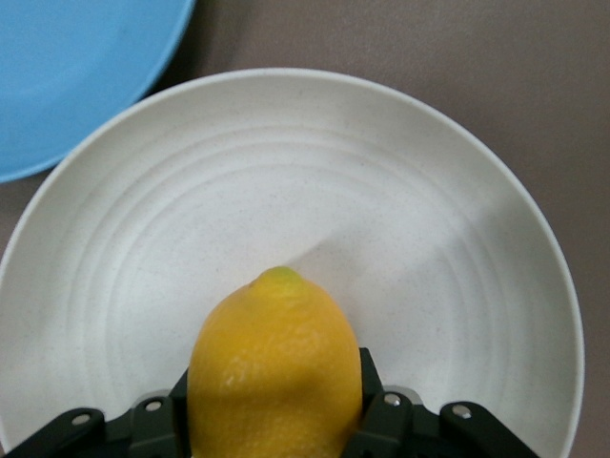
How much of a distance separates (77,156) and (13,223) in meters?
0.07

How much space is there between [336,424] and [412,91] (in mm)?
131

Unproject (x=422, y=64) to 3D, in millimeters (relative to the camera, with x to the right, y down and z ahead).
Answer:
(49, -71, 156)

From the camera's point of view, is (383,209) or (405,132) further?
(383,209)

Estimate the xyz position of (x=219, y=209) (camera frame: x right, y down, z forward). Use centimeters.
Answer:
(-3.7, -0.9, 15.5)

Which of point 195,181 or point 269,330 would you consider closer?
point 269,330

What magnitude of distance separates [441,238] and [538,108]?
0.233ft

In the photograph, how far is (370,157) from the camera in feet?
0.48

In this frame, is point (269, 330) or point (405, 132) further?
point (405, 132)

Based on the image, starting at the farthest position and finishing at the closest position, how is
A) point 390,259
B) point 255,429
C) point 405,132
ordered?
point 390,259, point 405,132, point 255,429

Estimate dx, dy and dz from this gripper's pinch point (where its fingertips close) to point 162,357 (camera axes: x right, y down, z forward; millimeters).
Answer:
(-54, -3, 1)

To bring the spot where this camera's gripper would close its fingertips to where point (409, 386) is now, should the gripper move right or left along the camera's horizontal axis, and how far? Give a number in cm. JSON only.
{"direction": "right", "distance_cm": 5.6}

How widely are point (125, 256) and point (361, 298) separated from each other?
102mm

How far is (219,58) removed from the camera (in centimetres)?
15.5

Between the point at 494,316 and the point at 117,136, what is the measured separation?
0.16m

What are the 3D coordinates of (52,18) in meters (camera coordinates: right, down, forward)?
(-0.106, -0.088, 0.152)

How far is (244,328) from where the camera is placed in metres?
0.11

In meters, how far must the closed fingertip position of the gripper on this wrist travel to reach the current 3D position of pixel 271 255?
0.05

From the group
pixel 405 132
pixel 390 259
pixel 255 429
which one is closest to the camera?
pixel 255 429

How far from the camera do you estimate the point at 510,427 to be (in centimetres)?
14.8

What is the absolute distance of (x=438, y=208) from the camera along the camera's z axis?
0.481 feet

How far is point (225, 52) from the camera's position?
0.15 m

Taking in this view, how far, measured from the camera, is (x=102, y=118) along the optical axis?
0.14 meters

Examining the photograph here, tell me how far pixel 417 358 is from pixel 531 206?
77 millimetres

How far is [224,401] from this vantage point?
0.343 ft

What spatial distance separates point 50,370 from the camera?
15.1cm
